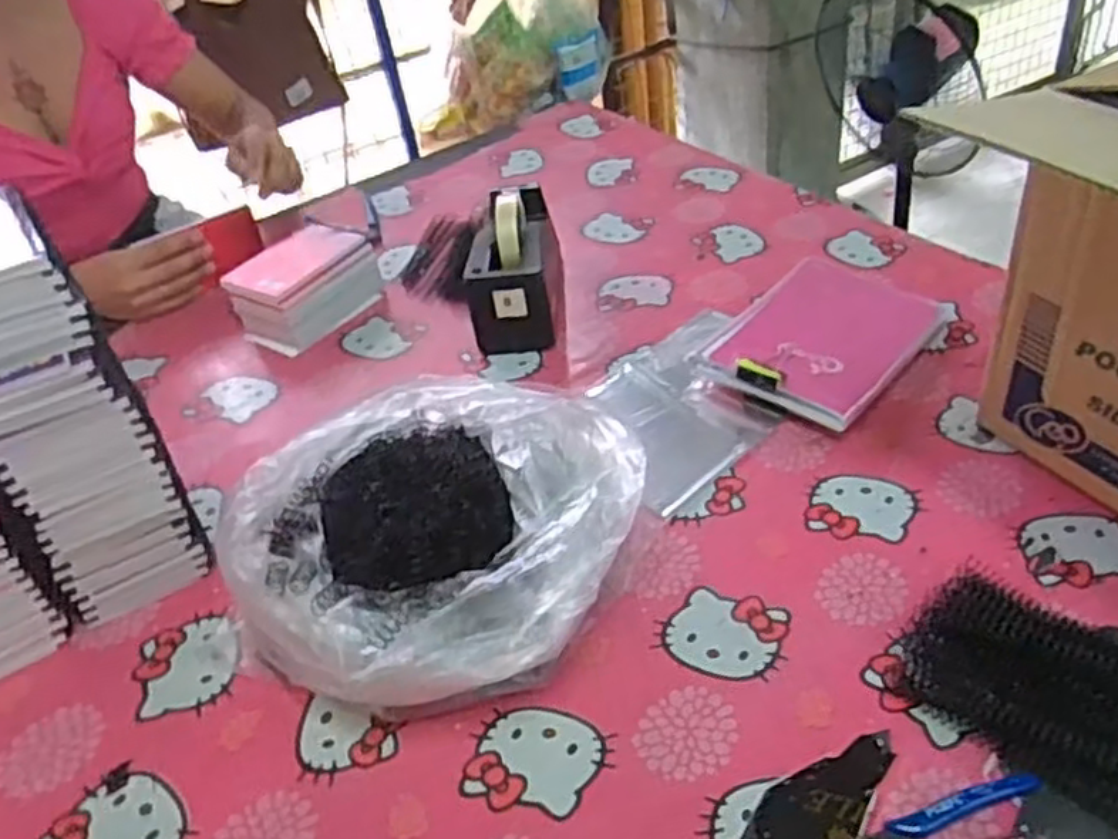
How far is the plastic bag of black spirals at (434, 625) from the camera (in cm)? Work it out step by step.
Opposite edges: (215, 531), (633, 528)
Real span ≈ 29.4 cm
Span in pixels = √((633 − 215)² + (531 − 528)²) = 418 px
Focal length ≈ 910 px
Depth = focal length × real span ÷ span in pixels = 910 × 29.4 ÷ 418 = 64.0 cm
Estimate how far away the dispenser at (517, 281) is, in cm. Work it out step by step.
Opposite edges: (501, 188), (523, 353)
Real span ≈ 17.2 cm
Span in pixels = √((523 − 501)² + (353 − 188)²) = 166 px
Depth = focal length × real span ÷ span in pixels = 910 × 17.2 ÷ 166 = 94.3 cm
